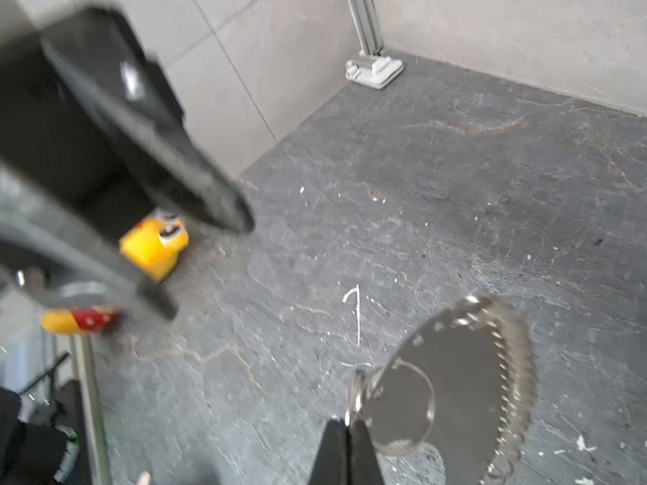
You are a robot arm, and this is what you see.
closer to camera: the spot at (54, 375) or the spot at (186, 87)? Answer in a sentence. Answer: The spot at (54, 375) is closer to the camera.
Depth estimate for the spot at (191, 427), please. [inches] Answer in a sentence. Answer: I'd estimate 15.9 inches.
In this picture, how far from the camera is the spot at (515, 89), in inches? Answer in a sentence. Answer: It's about 19.5 inches away.
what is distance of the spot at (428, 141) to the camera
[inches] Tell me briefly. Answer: 19.9 inches from the camera.
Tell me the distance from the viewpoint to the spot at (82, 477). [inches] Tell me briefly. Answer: Roughly 16.4 inches.
